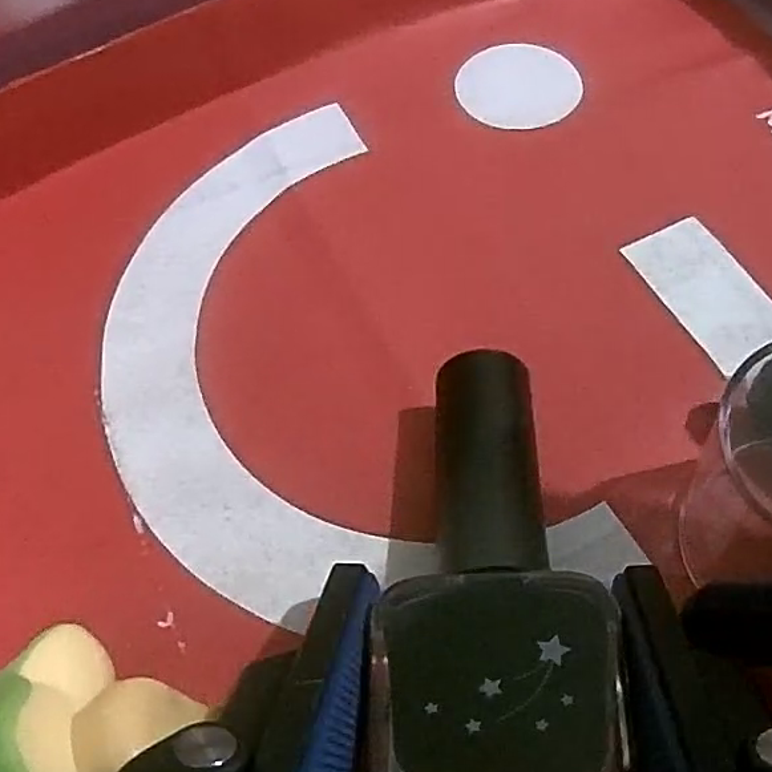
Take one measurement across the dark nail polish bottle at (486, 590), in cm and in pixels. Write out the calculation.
Actual size ≈ 3.0 cm
Edges: (381, 597), (602, 584)
Size in the image = √((602 - 381)² + (597 - 584)²) = 221 px
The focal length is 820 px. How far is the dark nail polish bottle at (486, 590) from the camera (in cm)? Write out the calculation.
Distance from the camera = focal length · actual size / size in the image = 820 · 3.0 / 221 = 11.1 cm
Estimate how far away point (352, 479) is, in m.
0.141
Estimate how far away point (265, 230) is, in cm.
17.2
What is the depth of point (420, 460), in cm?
14.4
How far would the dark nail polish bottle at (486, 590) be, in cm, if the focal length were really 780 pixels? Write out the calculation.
Distance from the camera = focal length · actual size / size in the image = 780 · 3.0 / 221 = 10.6 cm
